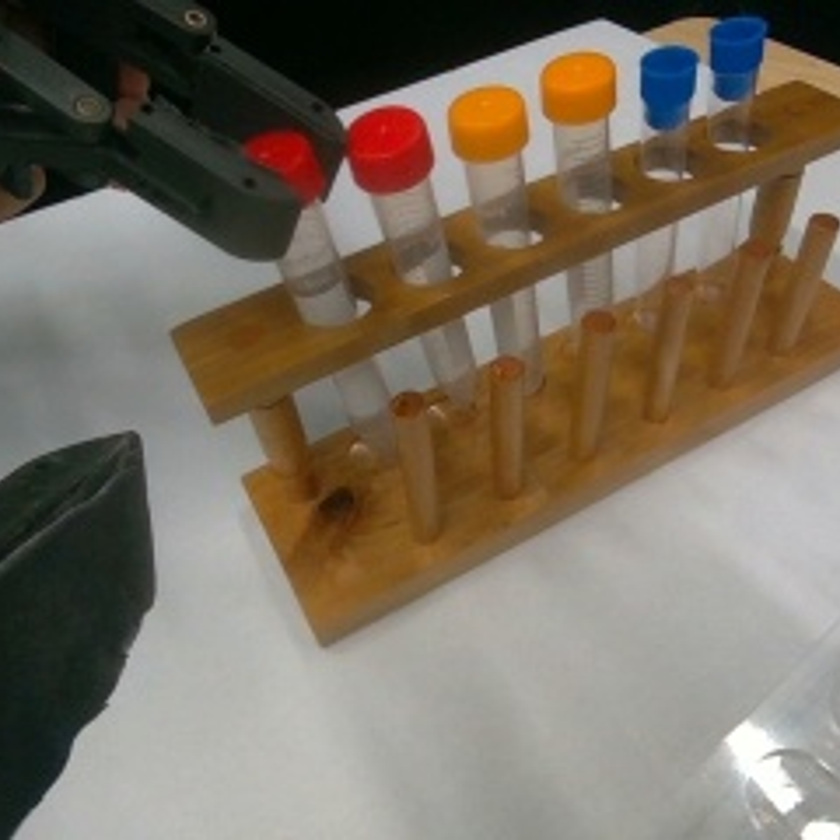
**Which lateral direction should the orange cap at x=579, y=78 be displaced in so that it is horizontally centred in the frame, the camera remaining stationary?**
Left

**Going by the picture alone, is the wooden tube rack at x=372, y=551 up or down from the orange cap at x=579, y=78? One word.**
Down

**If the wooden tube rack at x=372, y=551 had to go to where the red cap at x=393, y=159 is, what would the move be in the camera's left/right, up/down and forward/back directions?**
Right: 1.0cm, then up: 10.3cm, then back: 6.1cm

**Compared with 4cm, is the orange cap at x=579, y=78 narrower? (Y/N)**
Y

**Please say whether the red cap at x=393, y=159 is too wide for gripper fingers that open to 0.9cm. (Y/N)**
Y

